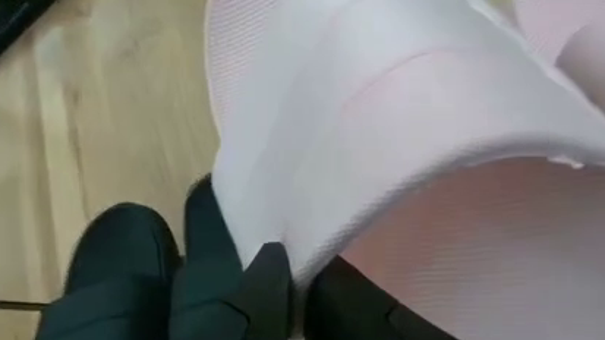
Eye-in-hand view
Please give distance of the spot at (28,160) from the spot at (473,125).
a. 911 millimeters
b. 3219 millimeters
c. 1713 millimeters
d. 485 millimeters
d.

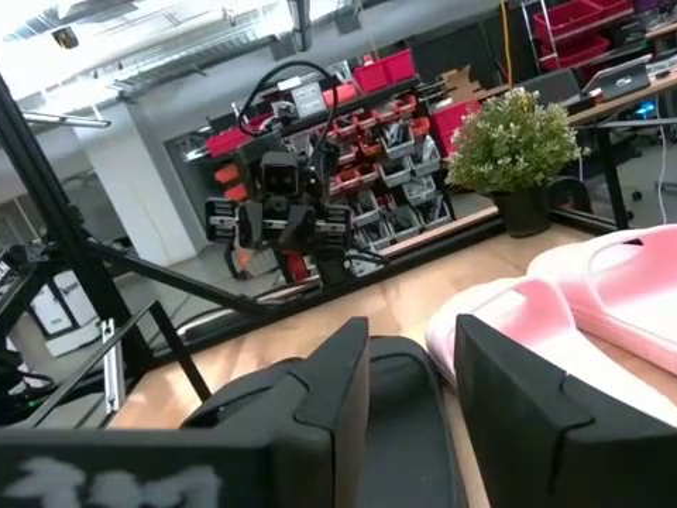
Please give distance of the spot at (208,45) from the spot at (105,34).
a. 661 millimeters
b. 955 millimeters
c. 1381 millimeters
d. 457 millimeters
b.

